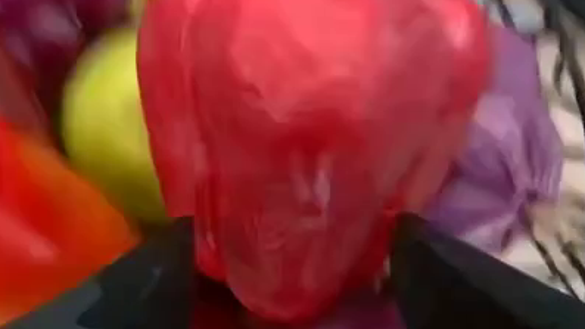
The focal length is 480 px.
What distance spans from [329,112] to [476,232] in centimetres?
6.0

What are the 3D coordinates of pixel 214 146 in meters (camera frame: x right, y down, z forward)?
(-0.016, -0.003, 0.093)

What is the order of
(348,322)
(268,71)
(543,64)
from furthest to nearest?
(543,64) > (348,322) > (268,71)

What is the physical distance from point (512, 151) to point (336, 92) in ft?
0.20

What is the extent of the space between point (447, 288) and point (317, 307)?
35mm

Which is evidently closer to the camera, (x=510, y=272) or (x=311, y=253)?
(x=510, y=272)

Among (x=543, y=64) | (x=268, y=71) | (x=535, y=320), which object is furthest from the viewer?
(x=543, y=64)

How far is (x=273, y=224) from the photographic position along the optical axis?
9.8cm

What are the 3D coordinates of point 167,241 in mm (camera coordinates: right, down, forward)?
(-24, 14, 88)

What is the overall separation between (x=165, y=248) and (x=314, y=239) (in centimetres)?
3.1

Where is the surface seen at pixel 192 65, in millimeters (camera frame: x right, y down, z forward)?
(-19, -19, 91)

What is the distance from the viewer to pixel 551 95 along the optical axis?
283 mm

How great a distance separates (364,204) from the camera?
0.10 meters

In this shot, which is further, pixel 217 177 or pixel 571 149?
pixel 571 149

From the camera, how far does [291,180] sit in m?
0.09

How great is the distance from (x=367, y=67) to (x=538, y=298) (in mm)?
45

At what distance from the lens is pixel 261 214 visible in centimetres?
9.7

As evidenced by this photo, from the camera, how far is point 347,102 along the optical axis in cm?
8.7

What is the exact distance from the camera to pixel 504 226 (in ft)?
0.41

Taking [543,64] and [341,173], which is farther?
[543,64]

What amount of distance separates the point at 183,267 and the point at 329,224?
0.03m

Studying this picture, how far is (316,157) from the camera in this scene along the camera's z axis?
9.0cm

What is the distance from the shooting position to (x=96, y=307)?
62mm
